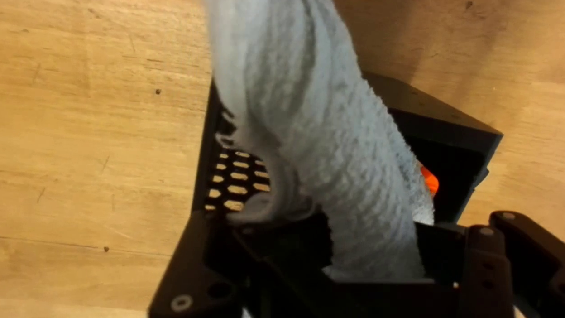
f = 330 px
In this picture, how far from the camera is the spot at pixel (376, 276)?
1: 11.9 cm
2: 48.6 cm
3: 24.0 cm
1
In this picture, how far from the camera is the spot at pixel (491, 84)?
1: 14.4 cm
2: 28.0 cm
2
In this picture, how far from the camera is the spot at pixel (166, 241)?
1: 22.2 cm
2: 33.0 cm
2
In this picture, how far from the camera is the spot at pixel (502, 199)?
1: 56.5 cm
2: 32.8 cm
2
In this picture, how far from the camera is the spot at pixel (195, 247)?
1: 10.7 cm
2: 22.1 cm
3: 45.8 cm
1
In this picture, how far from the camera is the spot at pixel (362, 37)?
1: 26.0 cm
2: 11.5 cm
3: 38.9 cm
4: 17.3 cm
1
